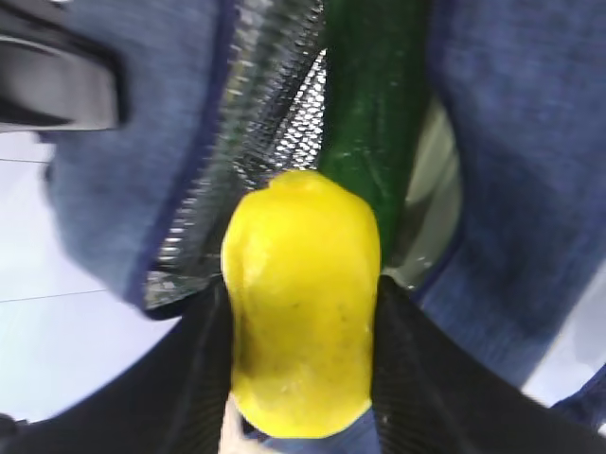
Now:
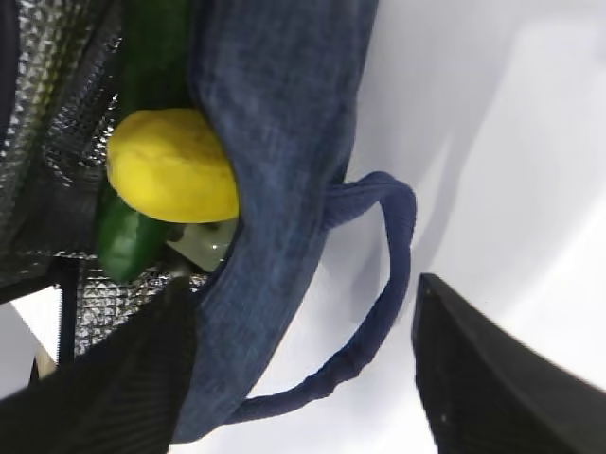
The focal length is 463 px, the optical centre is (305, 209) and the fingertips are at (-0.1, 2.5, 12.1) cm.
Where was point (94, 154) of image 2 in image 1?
[274, 157]
